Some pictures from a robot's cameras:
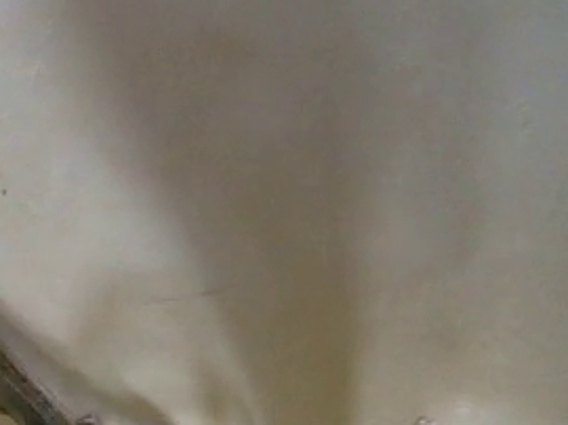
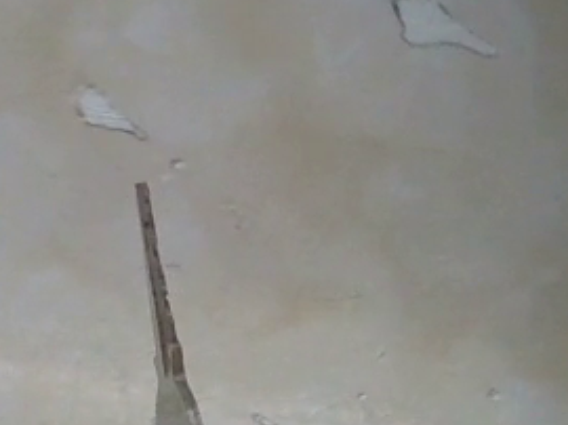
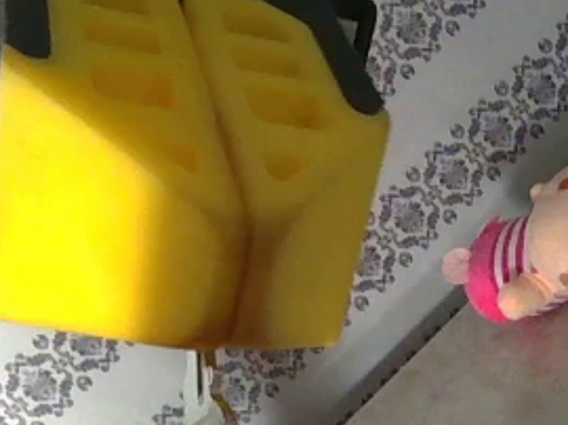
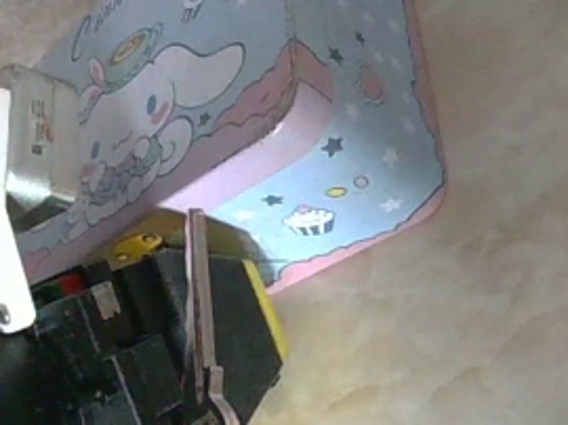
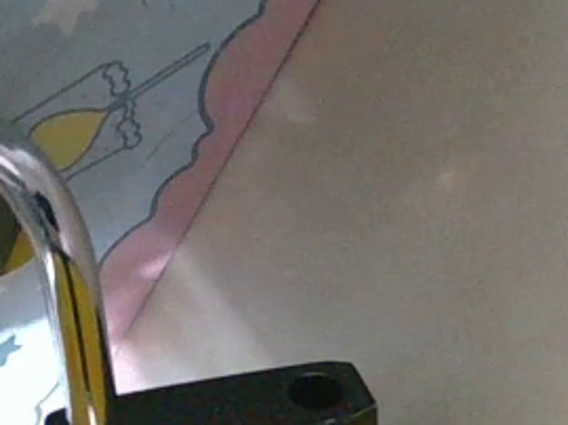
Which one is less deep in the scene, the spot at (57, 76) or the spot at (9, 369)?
the spot at (57, 76)
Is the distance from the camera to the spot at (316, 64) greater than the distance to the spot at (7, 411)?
no
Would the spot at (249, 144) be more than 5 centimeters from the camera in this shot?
yes
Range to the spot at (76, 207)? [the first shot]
7.8 centimeters
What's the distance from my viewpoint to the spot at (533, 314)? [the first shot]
8.7 centimeters
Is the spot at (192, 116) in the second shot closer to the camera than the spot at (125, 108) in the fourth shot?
yes
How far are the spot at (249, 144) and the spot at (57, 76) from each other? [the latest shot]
3.3 centimeters
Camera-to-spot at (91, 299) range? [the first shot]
8.2 centimeters
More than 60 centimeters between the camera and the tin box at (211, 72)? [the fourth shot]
no
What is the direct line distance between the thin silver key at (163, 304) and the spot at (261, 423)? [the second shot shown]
2.7 centimeters
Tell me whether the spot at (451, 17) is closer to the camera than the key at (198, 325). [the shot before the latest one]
no
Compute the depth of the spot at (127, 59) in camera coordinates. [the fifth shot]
9.3 centimeters
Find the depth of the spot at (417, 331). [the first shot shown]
8.6 centimeters
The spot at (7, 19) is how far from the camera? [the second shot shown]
12.7 centimeters
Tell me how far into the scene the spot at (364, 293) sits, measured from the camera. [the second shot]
13.6 centimeters
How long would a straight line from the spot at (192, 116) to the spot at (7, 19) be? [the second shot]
3.3 centimeters
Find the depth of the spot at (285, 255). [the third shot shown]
9.0 centimeters
